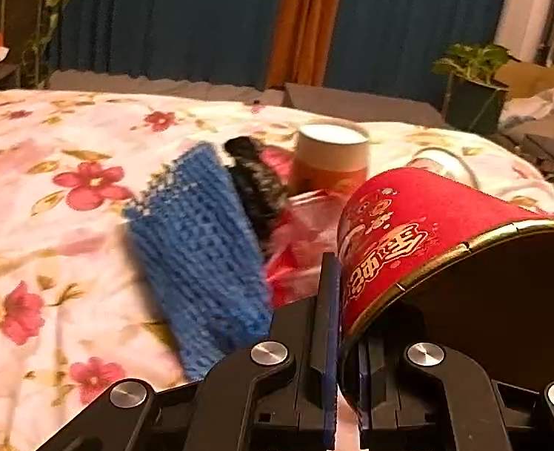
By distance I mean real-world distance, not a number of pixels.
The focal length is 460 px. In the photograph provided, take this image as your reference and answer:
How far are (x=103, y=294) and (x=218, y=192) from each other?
92 mm

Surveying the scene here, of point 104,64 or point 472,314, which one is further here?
point 104,64

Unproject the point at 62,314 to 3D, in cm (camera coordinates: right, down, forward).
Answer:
(-12.0, 5.3, 23.0)

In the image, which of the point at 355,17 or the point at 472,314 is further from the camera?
the point at 355,17

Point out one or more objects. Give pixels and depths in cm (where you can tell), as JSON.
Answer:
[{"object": "blue foam net", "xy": [195, 260]}, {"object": "red paper cup", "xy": [447, 255], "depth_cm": 8.5}]

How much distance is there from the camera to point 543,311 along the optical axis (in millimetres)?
121

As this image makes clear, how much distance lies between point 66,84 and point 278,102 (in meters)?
1.39

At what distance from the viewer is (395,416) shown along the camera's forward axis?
0.235 feet

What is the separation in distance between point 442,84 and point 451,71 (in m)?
2.10

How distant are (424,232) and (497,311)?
0.185 ft

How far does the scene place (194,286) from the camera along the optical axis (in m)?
0.24

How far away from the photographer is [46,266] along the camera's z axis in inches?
9.90

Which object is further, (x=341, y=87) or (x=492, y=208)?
(x=341, y=87)

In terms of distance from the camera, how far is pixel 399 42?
9.497 ft

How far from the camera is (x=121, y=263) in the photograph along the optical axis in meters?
0.27

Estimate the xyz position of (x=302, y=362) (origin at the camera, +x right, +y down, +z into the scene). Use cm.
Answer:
(0.4, 2.7, 8.5)

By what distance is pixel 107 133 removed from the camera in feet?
1.38

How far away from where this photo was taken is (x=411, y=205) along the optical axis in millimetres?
116
